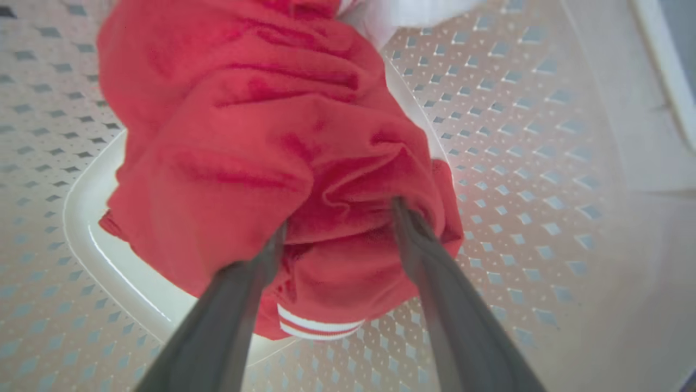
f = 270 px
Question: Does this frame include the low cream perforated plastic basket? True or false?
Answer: true

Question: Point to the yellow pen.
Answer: not visible

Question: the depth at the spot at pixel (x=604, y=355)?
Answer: 9.8 cm

